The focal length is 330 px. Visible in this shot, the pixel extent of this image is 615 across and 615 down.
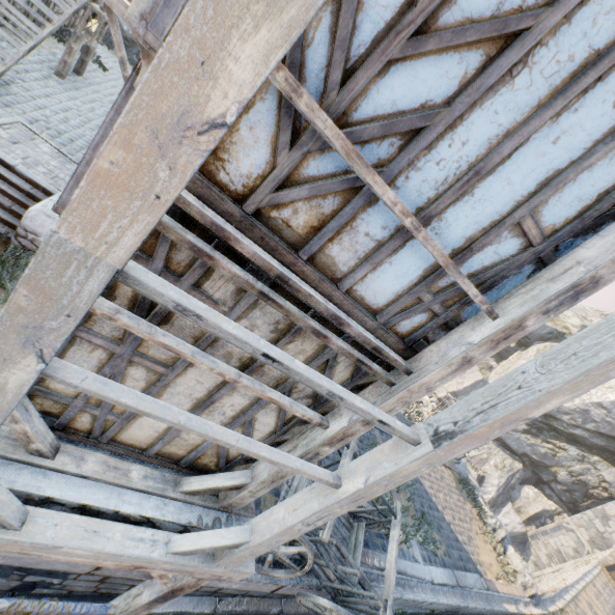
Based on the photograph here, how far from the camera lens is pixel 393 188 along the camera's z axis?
2.28 metres

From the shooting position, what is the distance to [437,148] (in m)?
2.16

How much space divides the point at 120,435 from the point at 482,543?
13151 mm

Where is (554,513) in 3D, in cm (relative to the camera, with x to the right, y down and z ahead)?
(1950, 1635, 2666)

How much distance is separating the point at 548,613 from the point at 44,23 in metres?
23.2

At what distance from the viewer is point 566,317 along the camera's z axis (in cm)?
3315

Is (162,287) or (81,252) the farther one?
(162,287)

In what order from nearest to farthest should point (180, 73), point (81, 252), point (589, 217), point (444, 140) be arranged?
point (180, 73) < point (81, 252) < point (444, 140) < point (589, 217)

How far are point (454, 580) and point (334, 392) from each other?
32.3ft

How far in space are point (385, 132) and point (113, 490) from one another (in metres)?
4.10

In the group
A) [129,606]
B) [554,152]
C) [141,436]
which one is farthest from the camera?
[129,606]

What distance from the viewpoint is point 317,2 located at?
911 mm

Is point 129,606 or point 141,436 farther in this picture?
point 129,606

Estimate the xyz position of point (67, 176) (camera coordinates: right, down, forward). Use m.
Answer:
(-4.71, -2.56, 6.42)

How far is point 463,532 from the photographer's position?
430 inches

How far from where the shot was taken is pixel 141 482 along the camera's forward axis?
11.7 feet

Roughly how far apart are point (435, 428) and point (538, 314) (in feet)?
4.01

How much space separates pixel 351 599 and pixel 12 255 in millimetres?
7603

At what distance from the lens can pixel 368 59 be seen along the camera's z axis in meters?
1.81

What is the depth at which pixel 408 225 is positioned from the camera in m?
2.15

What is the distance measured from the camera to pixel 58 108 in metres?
9.18

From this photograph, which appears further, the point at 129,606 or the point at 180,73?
the point at 129,606

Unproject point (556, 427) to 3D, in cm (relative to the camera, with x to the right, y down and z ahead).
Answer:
(2025, 982, 2753)
